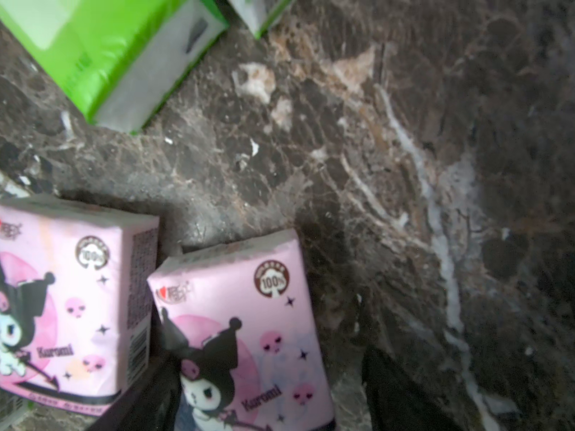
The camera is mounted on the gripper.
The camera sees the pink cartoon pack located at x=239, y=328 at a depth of 7.8 cm.
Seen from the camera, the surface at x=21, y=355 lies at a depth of 8.3 cm.
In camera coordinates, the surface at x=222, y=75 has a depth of 9.3 cm.
